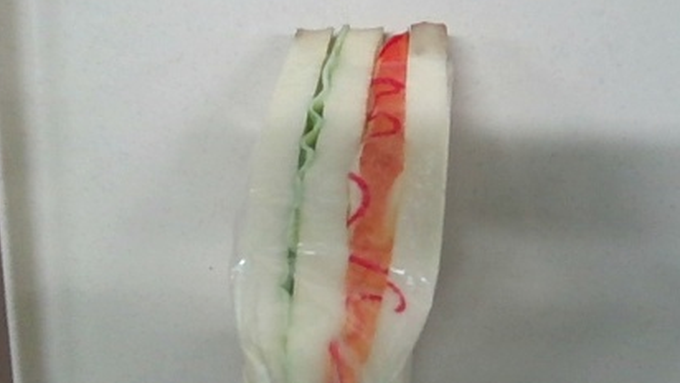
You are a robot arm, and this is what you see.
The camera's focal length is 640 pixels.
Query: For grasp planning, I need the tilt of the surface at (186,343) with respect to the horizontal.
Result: 0°.
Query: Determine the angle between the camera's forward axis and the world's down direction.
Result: 17°.
